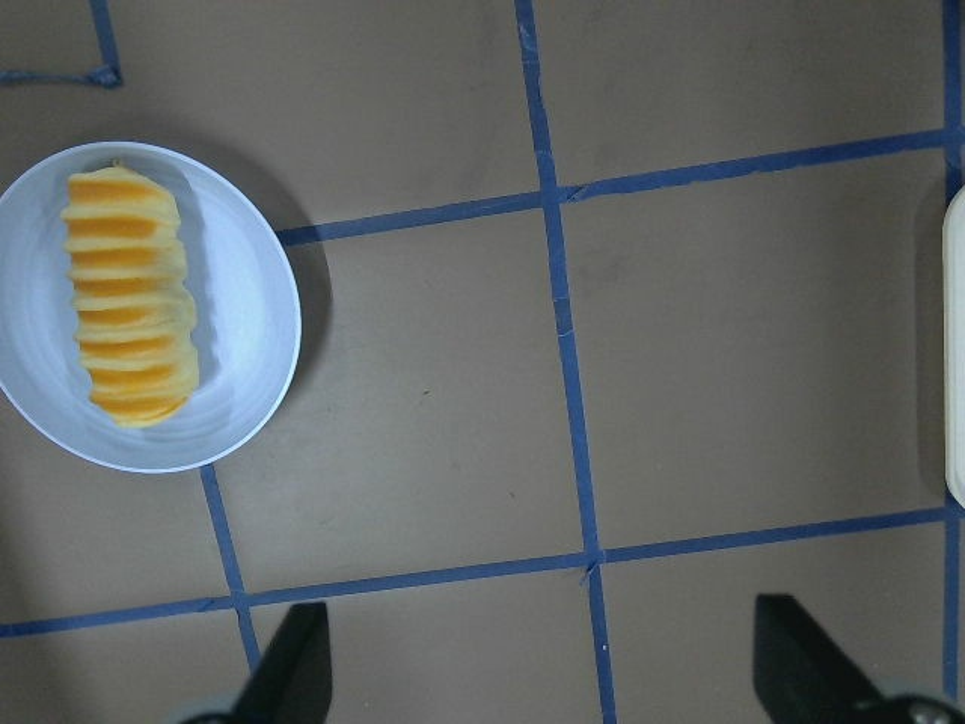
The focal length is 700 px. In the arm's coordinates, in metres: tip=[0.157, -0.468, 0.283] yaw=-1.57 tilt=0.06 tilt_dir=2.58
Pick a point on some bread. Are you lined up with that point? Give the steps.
Bread: pixel (128, 263)
Where the gripper would land: (518, 380)
Error right in the image ≈ -0.219 m
Error up in the image ≈ 0.080 m
Image right, in the arm's axes = (cos(yaw), sin(yaw)) = (cos(-1.57), sin(-1.57)) = (0.001, -1.000)
Image up, in the arm's axes = (-sin(yaw), cos(yaw)) = (1.000, 0.001)
Move = error right × image right + error up × image up = -0.219 × (0.001, -1.000) + 0.080 × (1.000, 0.001) = (0.080, 0.219) m
New position = tip + move = (0.157, -0.468) + (0.080, 0.219) = (0.237, -0.249) m
Distance to move = √(0.080² + 0.219²) = 0.233 m
Lined up (within 0.02 m)? 0.233 ≥ 0.02, so no
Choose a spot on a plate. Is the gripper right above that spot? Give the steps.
Plate: pixel (246, 335)
Where the gripper would land: (518, 380)
Error right in the image ≈ -0.172 m
Error up in the image ≈ 0.032 m
Image right, in the arm's axes = (cos(yaw), sin(yaw)) = (cos(-1.57), sin(-1.57)) = (0.001, -1.000)
Image up, in the arm's axes = (-sin(yaw), cos(yaw)) = (1.000, 0.001)
Move = error right × image right + error up × image up = -0.172 × (0.001, -1.000) + 0.032 × (1.000, 0.001) = (0.032, 0.172) m
New position = tip + move = (0.157, -0.468) + (0.032, 0.172) = (0.189, -0.296) m
Distance to move = √(0.032² + 0.172²) = 0.175 m
Lined up (within 0.02 m)? 0.175 ≥ 0.02, so no
